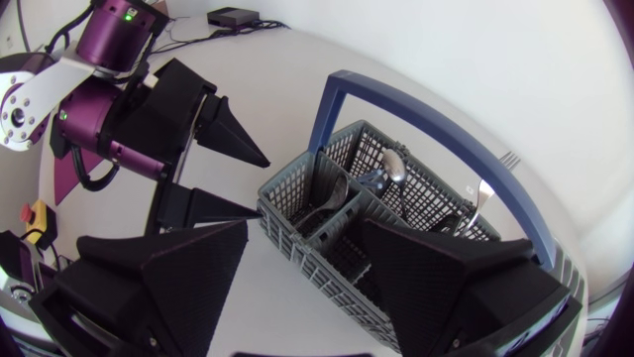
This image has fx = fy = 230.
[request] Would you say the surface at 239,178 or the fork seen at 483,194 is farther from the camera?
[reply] The surface at 239,178
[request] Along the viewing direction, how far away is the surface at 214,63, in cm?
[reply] ~54.7cm
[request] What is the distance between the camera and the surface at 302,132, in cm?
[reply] ~40.0cm
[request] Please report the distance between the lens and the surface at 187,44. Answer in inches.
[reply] ~25.6in
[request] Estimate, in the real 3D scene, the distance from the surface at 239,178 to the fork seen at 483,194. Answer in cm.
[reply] ~32.3cm
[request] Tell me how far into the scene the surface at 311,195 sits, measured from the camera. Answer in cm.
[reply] ~27.5cm
